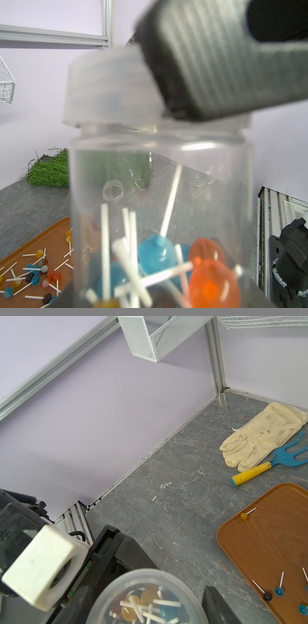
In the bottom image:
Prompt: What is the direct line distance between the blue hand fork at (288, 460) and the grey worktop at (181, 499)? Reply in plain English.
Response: About 11.2 in apart.

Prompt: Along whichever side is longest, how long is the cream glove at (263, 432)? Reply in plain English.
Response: Probably 9.9 in.

